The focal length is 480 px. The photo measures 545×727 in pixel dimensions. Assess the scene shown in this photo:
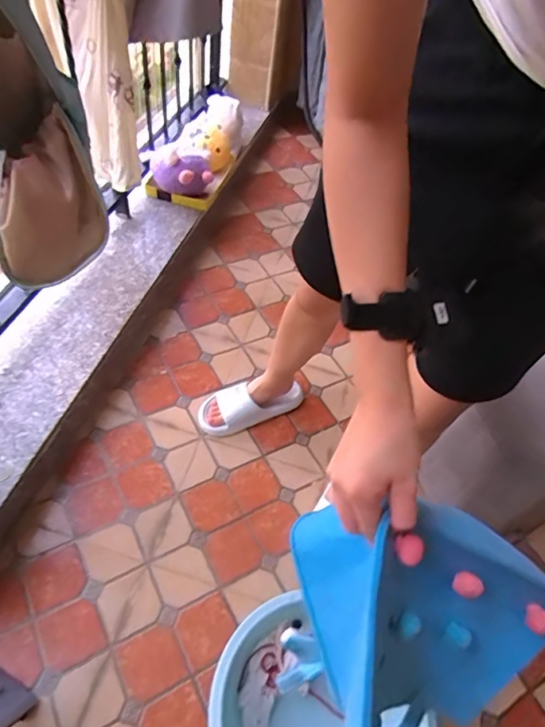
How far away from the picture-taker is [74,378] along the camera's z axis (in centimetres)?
104.9

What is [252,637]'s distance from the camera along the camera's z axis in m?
0.770

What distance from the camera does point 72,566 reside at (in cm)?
88.8

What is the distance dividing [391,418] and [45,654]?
77.3cm

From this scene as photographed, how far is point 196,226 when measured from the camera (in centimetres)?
147.1

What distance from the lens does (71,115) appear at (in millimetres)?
779

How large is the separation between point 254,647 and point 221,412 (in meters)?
0.477

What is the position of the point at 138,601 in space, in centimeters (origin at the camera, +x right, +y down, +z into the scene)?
(-24.4, 43.4, 86.5)

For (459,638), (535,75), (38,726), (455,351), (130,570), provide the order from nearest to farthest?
(535,75) < (459,638) < (455,351) < (38,726) < (130,570)

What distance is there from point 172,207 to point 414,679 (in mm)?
1334

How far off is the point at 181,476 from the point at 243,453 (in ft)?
0.475

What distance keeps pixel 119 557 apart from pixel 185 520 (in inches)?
5.53

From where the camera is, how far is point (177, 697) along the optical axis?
2.560 ft

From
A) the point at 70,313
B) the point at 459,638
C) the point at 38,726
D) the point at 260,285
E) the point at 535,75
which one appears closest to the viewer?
the point at 535,75

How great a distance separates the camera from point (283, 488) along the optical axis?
1026mm

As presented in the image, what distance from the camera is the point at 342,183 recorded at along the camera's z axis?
34.9 centimetres

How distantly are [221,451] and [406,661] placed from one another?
2.163ft

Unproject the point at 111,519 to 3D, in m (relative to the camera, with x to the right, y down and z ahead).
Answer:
(-0.324, 0.314, 0.960)

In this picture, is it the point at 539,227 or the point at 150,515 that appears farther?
the point at 150,515

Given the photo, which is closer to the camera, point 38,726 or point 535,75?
point 535,75

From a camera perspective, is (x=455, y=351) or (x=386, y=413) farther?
(x=455, y=351)

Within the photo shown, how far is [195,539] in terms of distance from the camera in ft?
3.104

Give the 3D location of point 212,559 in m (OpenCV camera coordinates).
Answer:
(-0.116, 0.381, 0.926)
